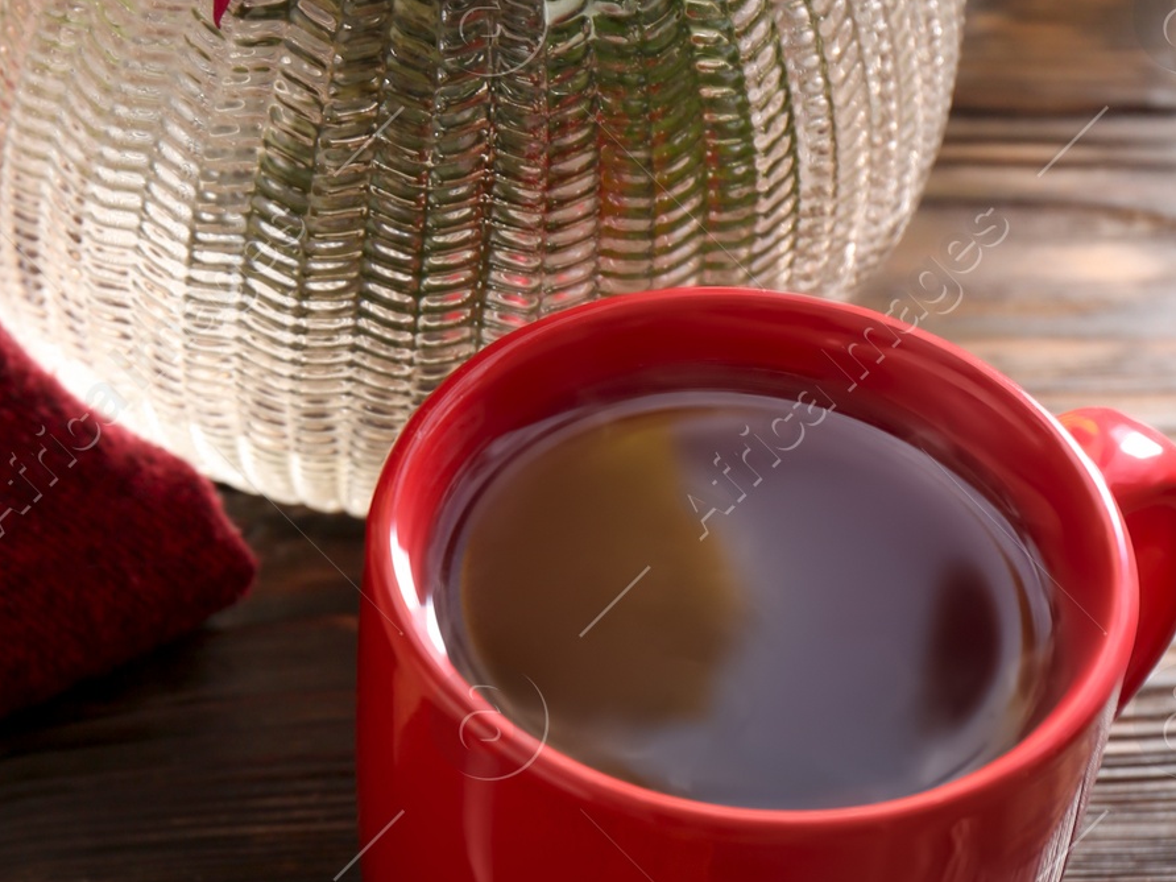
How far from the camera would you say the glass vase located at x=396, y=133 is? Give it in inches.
22.7
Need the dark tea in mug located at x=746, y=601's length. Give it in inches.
3.1
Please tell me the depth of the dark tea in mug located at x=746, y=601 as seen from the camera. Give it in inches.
20.9
